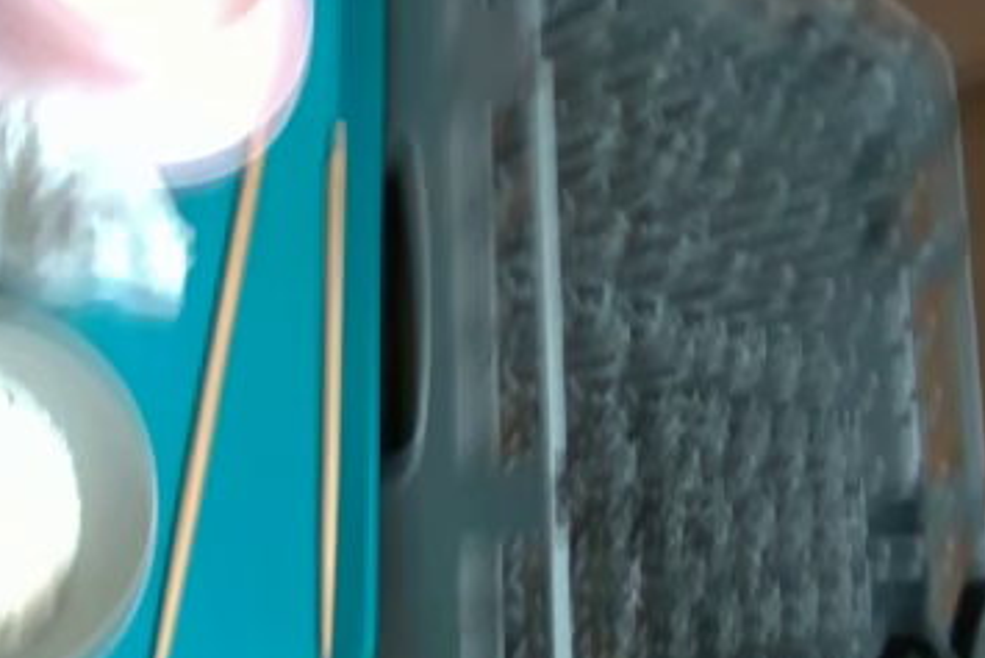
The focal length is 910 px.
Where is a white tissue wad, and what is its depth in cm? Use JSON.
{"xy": [31, 212], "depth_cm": 28.5}
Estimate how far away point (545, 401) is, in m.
0.359
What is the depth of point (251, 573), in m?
0.370
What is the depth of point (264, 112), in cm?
36.4
